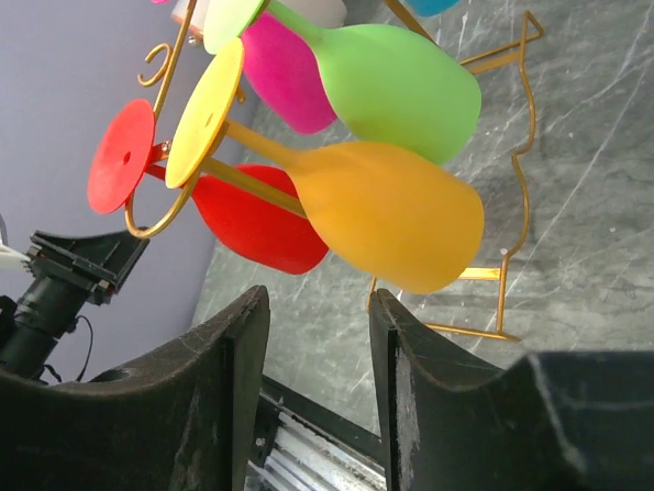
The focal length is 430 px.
<question>Guess how far the point at (208, 343) is from the lens. A rough figure will do.</question>
<answer>about 9 cm</answer>
<question>Between the point at (473, 317) and the point at (575, 300), what's the distance? A rough figure will do.</question>
<answer>about 10 cm</answer>
<question>camera to the point at (575, 300) distance pls
A rough figure will do.</question>
<answer>about 37 cm</answer>
<question>Now find how far the point at (208, 343) is from the point at (66, 143). A rough figure will do.</question>
<answer>about 80 cm</answer>
<question>the depth at the point at (473, 317)? A rough figure will do.</question>
<answer>about 44 cm</answer>
<question>Which is nearer to the camera, would you say: the point at (263, 64) or the point at (575, 202)?</question>
<answer>the point at (263, 64)</answer>
<question>Using depth, how far is the point at (263, 64) from the point at (575, 202)? A rough figure will do.</question>
<answer>about 30 cm</answer>
